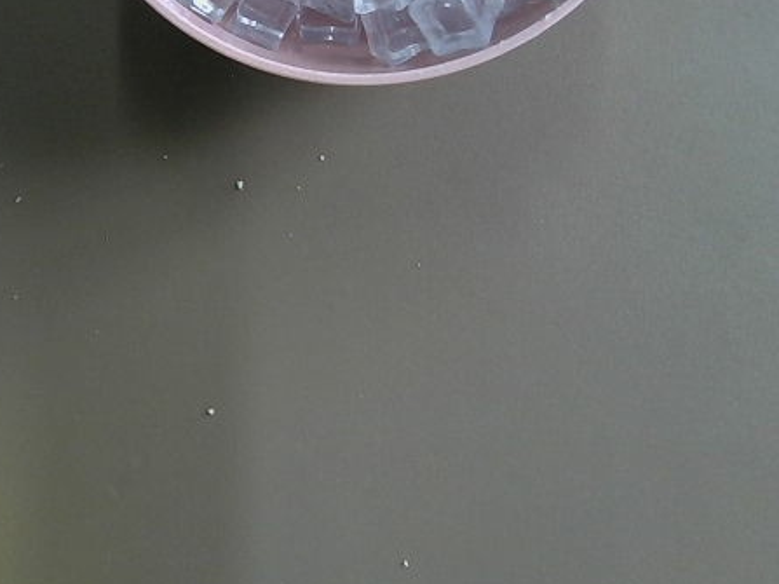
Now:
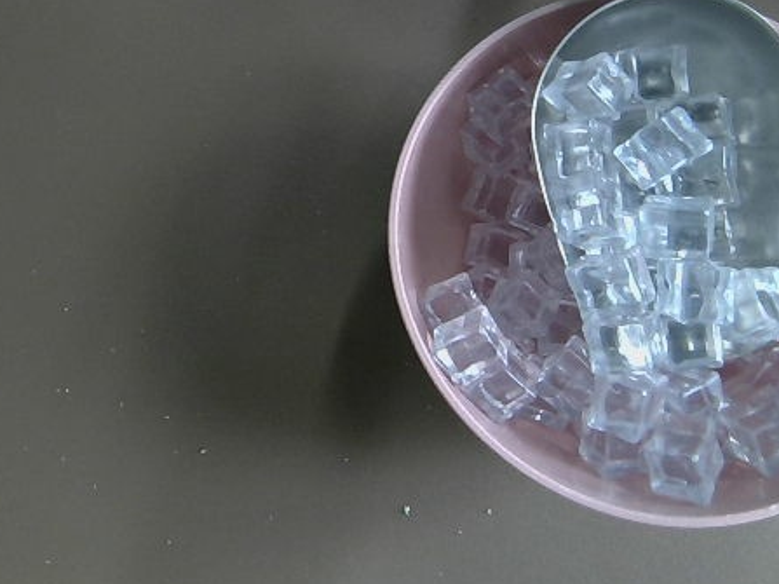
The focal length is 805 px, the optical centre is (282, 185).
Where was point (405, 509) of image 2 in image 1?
[238, 185]
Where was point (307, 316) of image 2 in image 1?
[80, 25]
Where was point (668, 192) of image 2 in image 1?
out of view
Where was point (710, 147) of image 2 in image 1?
out of view
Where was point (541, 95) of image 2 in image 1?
out of view
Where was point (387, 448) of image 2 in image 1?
[204, 132]
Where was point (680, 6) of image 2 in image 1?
out of view
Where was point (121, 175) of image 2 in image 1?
out of view
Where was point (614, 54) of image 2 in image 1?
out of view
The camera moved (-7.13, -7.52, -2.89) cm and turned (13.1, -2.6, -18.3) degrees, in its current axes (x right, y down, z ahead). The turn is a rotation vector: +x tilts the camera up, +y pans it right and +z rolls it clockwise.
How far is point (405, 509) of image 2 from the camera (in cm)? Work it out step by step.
Match in image 1: (238, 185)
Lens distortion: small
Without the rotation = (238, 185) rotated by (-13.1, 2.6, 18.3) degrees = (246, 361)
Disparity in x = 246 - 405 = -159 px
Pixels from centre = 246 - 282 = -36 px
Depth = (focal length × move right - pixels from centre × move ahead) / disparity = (805 × (-7.13) - (-36) × (-2.89)) / (-159) = (-5739.65 - 104.04) / (-159) = -5843.69 / (-159) = 36.8 cm
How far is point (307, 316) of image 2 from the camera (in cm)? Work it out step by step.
Match in image 1: (80, 25)
Lens distortion: small
Without the rotation = (80, 25) rotated by (-13.1, 2.6, 18.3) degrees = (152, 161)
Disparity in x = 152 - 307 = -155 px
Pixels from centre = 152 - 282 = -130 px
Depth = (focal length × move right - pixels from centre × move ahead) / disparity = (805 × (-7.13) - (-130) × (-2.89)) / (-155) = (-5739.65 - 375.7) / (-155) = -6115.35 / (-155) = 39.5 cm
